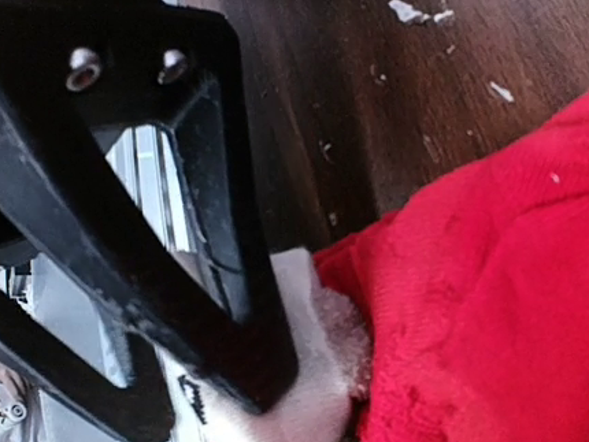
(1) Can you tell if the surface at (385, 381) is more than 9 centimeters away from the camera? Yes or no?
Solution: No.
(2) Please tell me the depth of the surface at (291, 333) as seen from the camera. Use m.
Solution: 0.083
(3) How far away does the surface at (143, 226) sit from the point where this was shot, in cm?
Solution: 6.4
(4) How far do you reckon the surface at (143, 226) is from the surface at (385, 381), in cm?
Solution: 4.5
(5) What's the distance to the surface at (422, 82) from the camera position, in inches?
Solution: 3.3
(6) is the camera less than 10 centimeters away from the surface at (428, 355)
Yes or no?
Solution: Yes.
